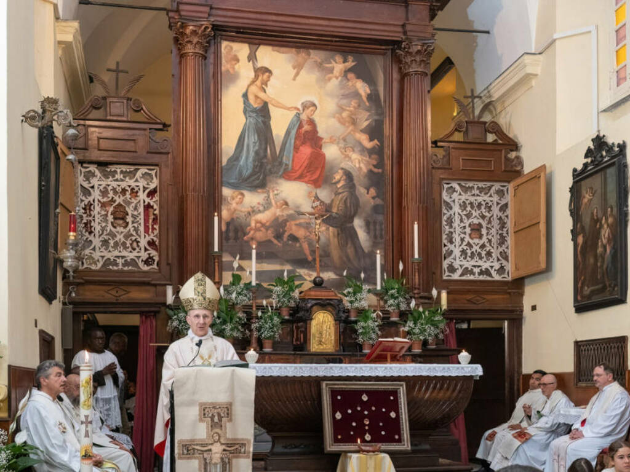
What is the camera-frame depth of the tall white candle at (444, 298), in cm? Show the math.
Edges: (443, 289), (443, 310)
True size across the view: about 24.7 cm
Size in pixels = 310 - 289 = 21 px
Focal length: about 960 px
Distance = focal length * true size / size in pixels = 960 * 24.7 / 21 = 1129.1 cm
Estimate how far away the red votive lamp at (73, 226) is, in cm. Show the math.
Edges: (72, 212), (72, 237)
True size across the view: about 24.2 cm
Size in pixels = 237 - 212 = 25 px
Distance = focal length * true size / size in pixels = 960 * 24.2 / 25 = 929.3 cm
